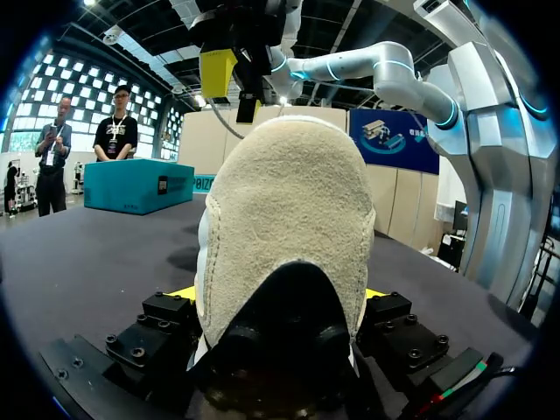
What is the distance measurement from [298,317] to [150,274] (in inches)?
7.13

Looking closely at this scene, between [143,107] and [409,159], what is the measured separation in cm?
780.5

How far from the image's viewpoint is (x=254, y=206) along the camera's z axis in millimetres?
55

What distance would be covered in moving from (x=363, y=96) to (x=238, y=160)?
7237 millimetres

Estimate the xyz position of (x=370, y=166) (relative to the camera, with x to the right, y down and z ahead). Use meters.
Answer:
(1.201, -0.620, 2.145)

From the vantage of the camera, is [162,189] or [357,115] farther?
[357,115]

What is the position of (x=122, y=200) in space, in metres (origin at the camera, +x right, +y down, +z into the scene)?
(-0.411, -0.036, 0.358)

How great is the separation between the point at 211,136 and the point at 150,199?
2.30 m

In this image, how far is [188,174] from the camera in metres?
0.65

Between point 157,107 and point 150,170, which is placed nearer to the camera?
point 150,170

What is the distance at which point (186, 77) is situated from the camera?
4.78m

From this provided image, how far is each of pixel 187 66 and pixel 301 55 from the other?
12.584 ft

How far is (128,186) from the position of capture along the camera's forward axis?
35.4 centimetres

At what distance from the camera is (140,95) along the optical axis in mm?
4190

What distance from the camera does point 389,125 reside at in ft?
5.03

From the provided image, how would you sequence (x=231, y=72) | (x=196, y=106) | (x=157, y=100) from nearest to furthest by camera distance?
1. (x=231, y=72)
2. (x=157, y=100)
3. (x=196, y=106)

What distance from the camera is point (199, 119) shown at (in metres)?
2.31

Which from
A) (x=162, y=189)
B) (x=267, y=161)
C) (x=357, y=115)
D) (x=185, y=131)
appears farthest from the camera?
(x=185, y=131)

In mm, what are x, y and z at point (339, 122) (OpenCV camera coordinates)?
(746, -1117, 1956)

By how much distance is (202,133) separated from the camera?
7.699 feet

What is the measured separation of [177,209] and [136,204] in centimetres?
14.0

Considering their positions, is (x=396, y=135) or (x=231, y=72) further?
(x=396, y=135)

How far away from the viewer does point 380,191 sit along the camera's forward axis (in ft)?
7.09
